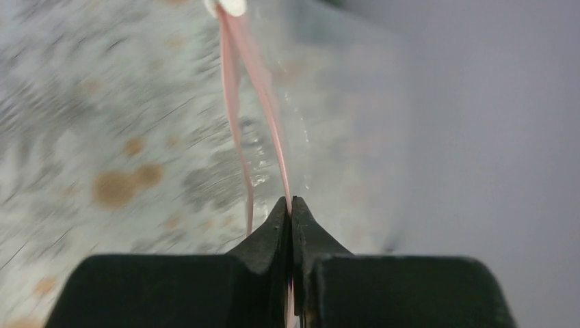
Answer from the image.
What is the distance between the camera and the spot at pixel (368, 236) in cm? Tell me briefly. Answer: Roughly 53.9 cm from the viewpoint.
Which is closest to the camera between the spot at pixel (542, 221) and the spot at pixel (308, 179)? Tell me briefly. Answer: The spot at pixel (542, 221).
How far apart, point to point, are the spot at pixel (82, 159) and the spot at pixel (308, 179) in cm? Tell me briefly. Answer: It's about 30.4 cm.
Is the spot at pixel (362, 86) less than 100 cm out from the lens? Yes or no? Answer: yes
